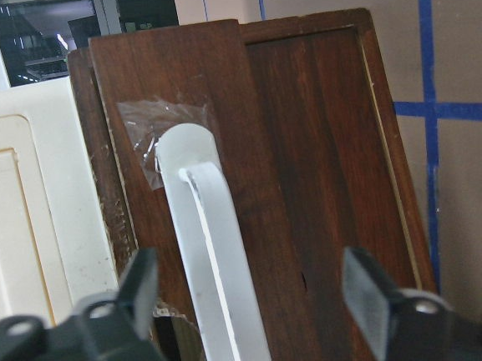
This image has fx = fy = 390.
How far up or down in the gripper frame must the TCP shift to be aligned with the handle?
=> up: 21 millimetres
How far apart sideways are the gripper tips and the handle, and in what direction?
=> left: 20 millimetres
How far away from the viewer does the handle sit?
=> 158 millimetres
